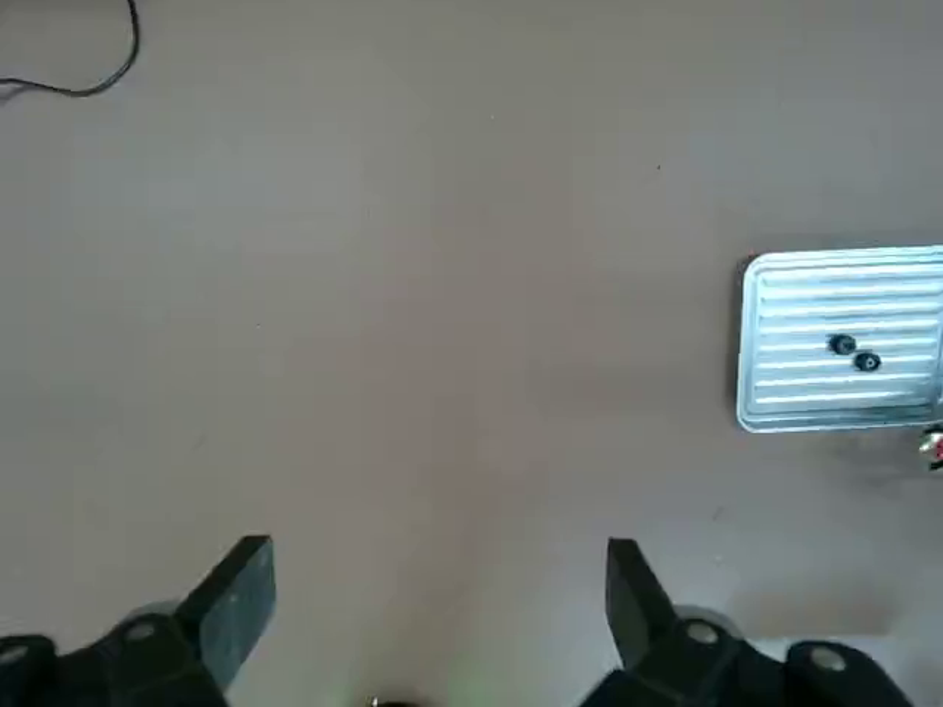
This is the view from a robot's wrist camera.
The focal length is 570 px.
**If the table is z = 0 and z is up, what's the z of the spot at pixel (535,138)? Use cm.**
0.0cm

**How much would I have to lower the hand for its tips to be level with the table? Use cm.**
46.4cm

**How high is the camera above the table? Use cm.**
60.6cm

